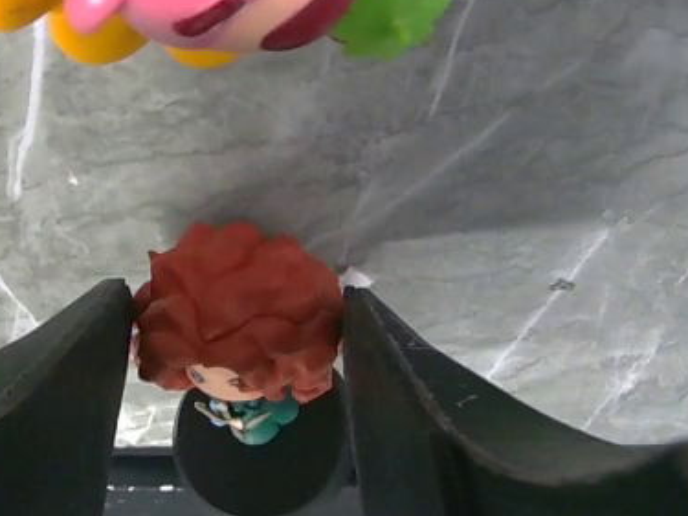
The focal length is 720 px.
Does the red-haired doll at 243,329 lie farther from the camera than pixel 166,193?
no
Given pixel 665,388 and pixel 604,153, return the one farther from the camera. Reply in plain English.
It would be pixel 665,388.
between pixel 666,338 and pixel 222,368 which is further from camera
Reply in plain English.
pixel 666,338
